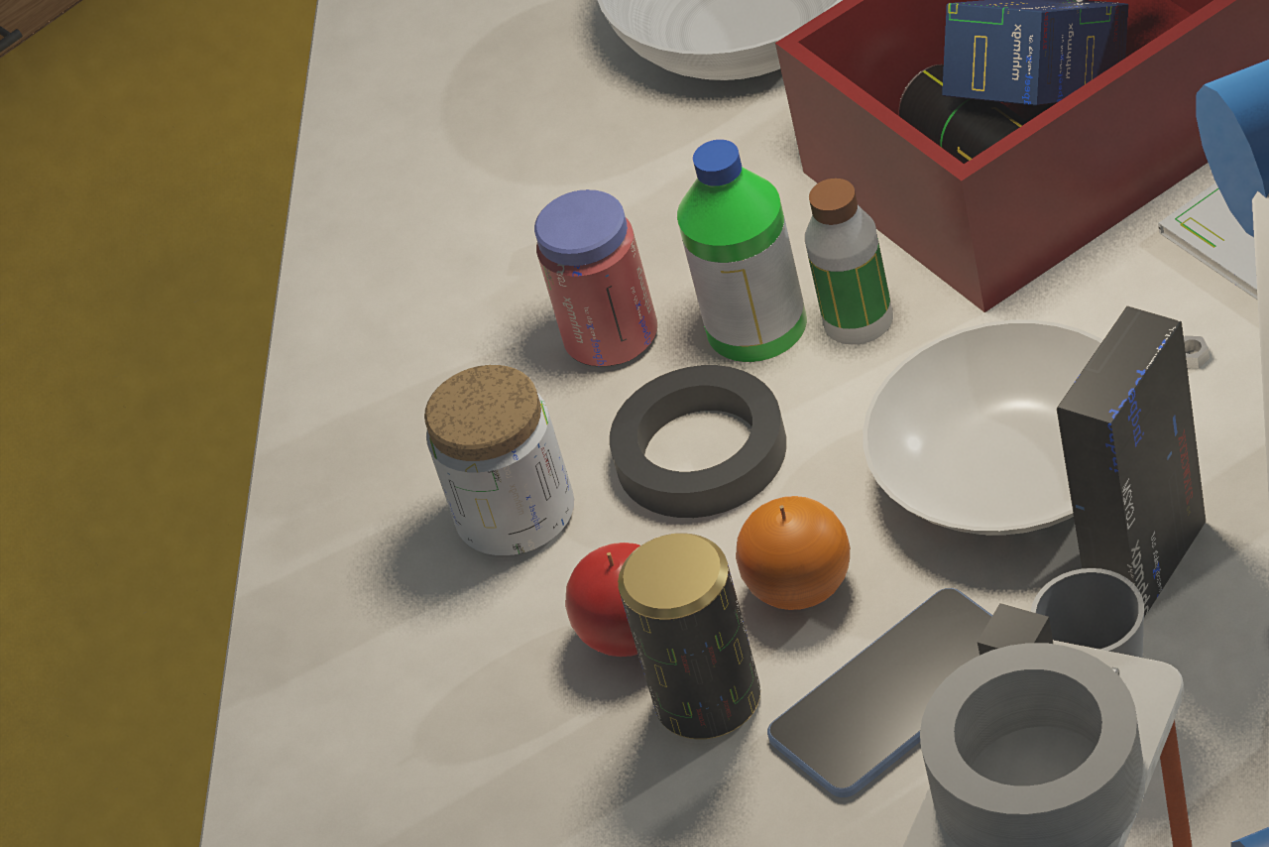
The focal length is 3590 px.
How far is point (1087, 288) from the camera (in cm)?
237.5
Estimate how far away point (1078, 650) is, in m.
1.87
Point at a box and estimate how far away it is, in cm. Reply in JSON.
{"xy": [1134, 453], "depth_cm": 208.6}
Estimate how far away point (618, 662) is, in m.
2.23
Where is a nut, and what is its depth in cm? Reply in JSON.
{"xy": [1197, 346], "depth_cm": 231.3}
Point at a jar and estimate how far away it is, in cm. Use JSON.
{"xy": [498, 460], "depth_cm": 224.6}
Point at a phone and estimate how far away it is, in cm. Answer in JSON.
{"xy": [879, 695], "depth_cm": 216.1}
